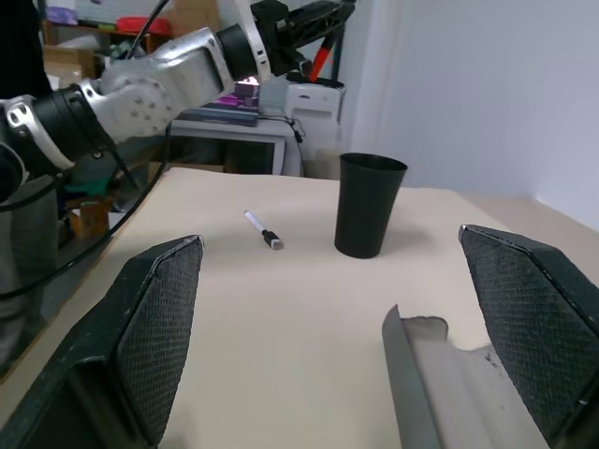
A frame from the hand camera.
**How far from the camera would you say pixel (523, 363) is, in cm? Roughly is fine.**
About 7 cm

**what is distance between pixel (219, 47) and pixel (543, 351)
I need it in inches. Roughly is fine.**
About 13 in

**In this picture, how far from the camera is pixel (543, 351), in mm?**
About 68 mm

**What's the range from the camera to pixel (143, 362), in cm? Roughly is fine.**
About 6 cm

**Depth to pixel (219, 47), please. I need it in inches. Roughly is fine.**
About 12 in

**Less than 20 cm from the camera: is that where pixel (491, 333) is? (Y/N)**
Y

